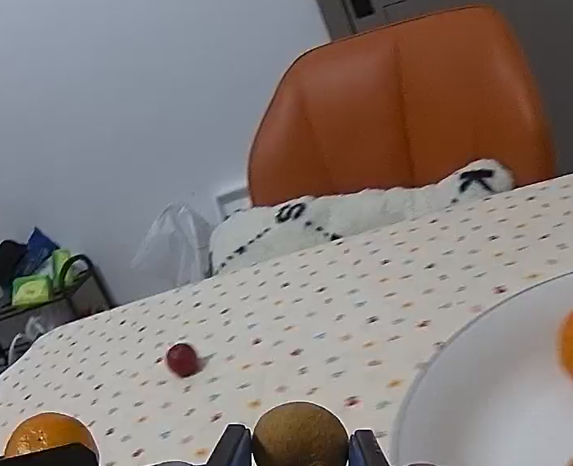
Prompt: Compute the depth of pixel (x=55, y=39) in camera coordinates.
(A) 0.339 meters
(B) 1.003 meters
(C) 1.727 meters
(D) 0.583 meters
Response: (C) 1.727 meters

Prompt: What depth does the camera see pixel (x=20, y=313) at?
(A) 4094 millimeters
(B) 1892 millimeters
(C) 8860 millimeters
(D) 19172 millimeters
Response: (B) 1892 millimeters

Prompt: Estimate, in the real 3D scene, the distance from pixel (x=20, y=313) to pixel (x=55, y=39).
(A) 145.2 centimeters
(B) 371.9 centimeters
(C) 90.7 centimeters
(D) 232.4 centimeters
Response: (C) 90.7 centimeters

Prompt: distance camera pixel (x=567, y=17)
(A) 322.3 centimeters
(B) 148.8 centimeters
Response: (B) 148.8 centimeters

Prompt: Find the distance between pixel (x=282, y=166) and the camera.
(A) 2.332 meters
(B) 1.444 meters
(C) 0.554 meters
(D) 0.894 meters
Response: (D) 0.894 meters

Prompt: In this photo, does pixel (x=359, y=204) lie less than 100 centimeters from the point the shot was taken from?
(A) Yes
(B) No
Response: (A) Yes

